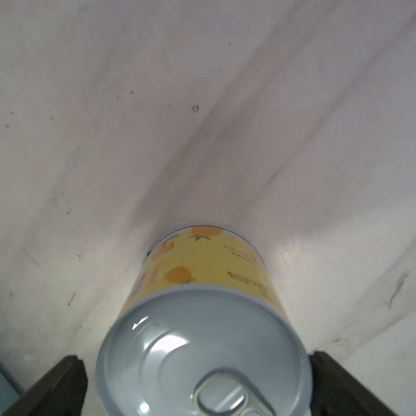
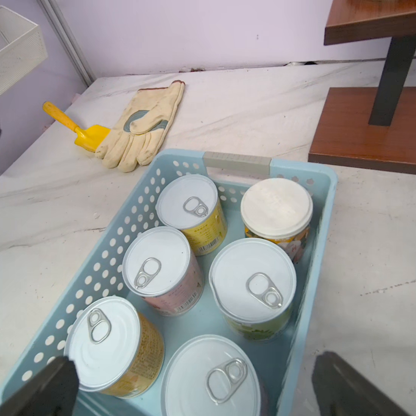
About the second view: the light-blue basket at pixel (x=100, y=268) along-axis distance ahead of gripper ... 16.3cm.
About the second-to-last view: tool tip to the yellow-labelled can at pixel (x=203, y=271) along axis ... 1.0cm.
